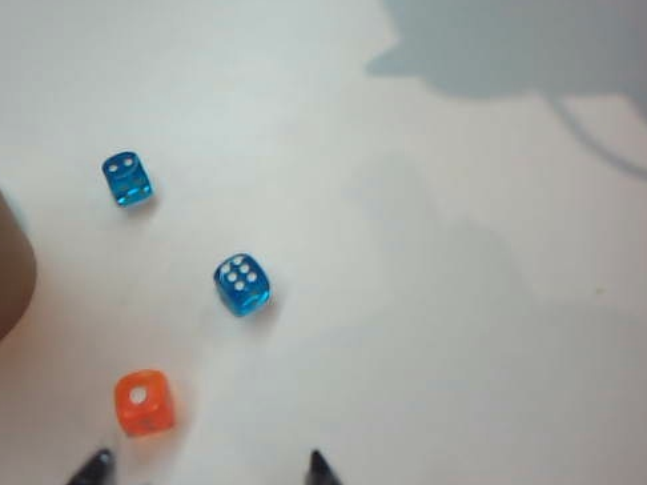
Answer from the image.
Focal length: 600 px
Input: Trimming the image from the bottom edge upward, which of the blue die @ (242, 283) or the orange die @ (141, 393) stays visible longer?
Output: the blue die
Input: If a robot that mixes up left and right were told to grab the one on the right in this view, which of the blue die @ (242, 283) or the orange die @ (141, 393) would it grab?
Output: the orange die
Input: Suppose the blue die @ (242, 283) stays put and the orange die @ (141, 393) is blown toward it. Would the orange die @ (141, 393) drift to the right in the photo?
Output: yes
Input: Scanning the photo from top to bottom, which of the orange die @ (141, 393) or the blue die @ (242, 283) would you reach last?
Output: the orange die
